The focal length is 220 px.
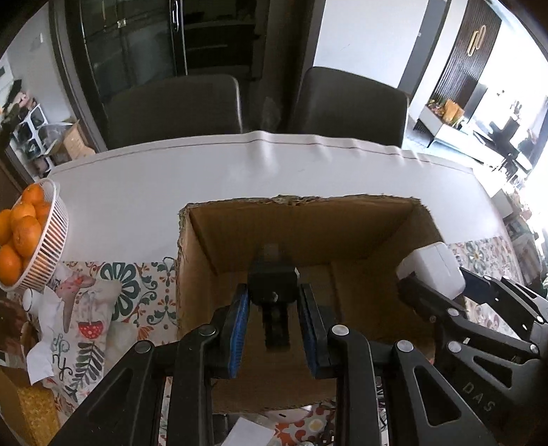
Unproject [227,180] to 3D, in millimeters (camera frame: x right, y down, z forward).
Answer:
(-83, -76, 378)

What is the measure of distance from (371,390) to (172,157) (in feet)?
1.537

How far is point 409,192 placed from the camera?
0.417 m

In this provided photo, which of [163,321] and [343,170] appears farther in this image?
[343,170]

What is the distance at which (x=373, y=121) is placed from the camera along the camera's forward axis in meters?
0.598

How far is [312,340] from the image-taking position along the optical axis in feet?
0.240

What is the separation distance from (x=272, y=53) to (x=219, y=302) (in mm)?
1437

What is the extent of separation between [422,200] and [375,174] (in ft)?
0.428

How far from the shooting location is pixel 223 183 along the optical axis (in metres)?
0.374

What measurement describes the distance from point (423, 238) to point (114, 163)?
587 millimetres

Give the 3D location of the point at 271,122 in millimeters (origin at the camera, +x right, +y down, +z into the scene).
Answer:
(-22, -767, 1529)

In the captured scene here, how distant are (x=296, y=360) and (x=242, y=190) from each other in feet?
0.910

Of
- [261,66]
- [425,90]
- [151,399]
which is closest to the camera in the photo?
[151,399]

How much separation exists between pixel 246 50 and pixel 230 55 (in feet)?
0.764

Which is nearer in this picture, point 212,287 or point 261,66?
point 212,287

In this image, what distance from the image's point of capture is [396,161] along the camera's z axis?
1.538 feet

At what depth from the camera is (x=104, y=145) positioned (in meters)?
1.237

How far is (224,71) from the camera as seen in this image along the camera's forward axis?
7.315ft

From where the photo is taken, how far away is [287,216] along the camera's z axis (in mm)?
184

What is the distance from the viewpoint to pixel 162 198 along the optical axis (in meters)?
0.346

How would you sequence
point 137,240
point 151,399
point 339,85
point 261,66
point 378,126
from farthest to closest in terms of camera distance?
point 261,66
point 378,126
point 339,85
point 137,240
point 151,399

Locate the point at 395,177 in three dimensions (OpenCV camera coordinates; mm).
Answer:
(278, -108, 435)

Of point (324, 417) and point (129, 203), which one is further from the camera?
point (129, 203)
